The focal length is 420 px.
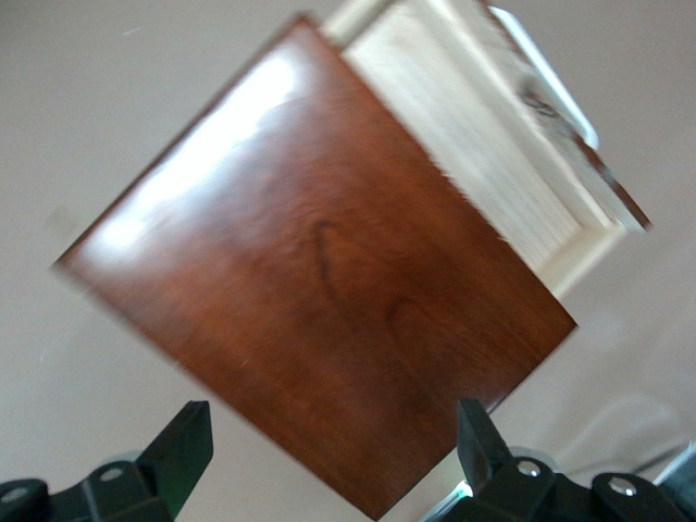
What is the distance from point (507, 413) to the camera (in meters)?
0.620

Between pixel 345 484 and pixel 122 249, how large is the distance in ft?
0.881

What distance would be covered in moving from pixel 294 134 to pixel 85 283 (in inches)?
7.43

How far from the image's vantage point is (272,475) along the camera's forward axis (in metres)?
0.588

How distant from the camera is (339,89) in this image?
12.10 inches

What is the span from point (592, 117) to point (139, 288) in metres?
0.578

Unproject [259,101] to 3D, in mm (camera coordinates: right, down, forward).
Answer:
(-66, -118, 302)

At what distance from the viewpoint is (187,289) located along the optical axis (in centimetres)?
31.9

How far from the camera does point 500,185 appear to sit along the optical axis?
55.6 centimetres

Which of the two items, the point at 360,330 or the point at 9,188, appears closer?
the point at 360,330

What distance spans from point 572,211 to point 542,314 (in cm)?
27.9

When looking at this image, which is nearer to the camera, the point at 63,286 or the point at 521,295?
the point at 521,295

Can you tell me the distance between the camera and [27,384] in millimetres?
518

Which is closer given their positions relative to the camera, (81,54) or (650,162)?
(81,54)

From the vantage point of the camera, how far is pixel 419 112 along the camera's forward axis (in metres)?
0.524

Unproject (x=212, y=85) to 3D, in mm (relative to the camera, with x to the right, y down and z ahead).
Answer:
(-162, -210, 488)

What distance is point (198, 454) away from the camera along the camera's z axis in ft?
0.456

